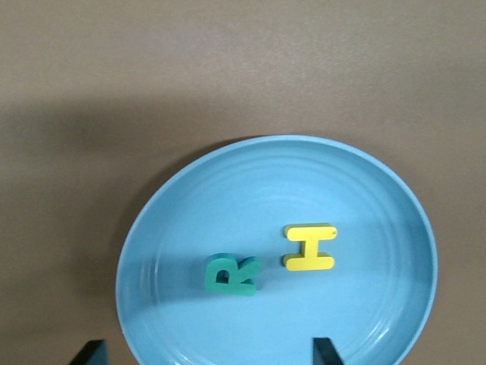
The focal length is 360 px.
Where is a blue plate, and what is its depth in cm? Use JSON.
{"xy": [230, 355], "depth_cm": 25.3}
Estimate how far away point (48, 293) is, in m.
0.234
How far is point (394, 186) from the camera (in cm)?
20.5
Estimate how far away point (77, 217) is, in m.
0.220
